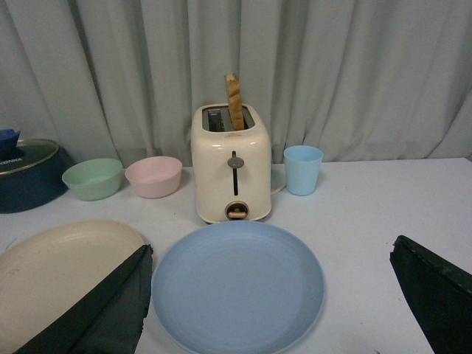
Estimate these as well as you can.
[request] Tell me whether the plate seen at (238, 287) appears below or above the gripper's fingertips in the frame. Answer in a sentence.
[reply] The plate seen at (238, 287) appears below the gripper's fingertips in the frame.
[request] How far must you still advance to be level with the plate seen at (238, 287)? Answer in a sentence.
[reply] Projected onto the approach axis, the distance from the fingertips to the plate seen at (238, 287) comes to 19.7 cm.
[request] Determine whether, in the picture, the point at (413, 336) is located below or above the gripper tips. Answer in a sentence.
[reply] The point at (413, 336) appears below the gripper tips in the picture.
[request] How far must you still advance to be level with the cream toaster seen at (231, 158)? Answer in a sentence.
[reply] Projected onto the approach axis, the distance from the fingertips to the cream toaster seen at (231, 158) comes to 31.3 cm.
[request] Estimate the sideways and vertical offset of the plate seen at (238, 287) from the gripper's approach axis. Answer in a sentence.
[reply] The in-plane displacement from the gripper axis to the plate seen at (238, 287) amounts to 0.6 cm to the left and 25.6 cm down.
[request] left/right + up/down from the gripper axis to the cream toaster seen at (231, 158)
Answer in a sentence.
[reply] The alignment correction needed for the cream toaster seen at (231, 158) in the gripper's frame is 1.6 cm to the left and 11.8 cm down.
